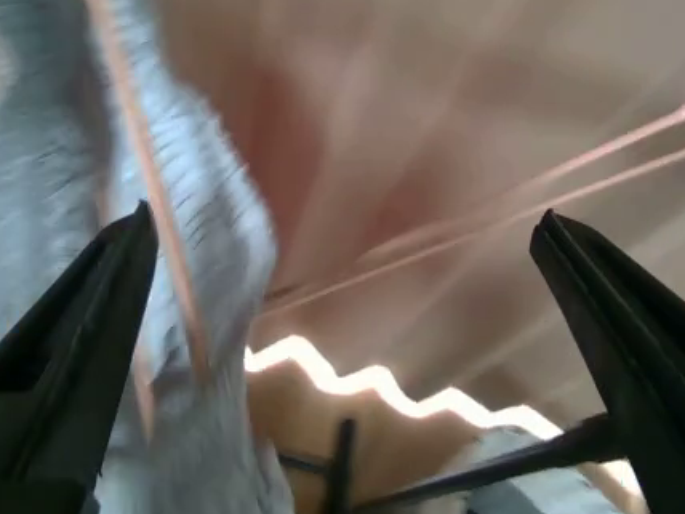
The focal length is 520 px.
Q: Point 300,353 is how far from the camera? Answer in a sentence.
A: The camera is 1080 mm from point 300,353.
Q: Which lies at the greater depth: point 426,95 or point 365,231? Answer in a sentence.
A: That would be point 365,231.
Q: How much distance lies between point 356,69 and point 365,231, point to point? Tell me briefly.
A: Looks like 278 mm.
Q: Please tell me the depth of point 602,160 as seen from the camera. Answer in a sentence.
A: It's 563 mm away.
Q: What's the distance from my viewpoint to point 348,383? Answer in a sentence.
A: I'd estimate 1087 mm.
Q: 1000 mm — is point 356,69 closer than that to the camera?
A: Yes
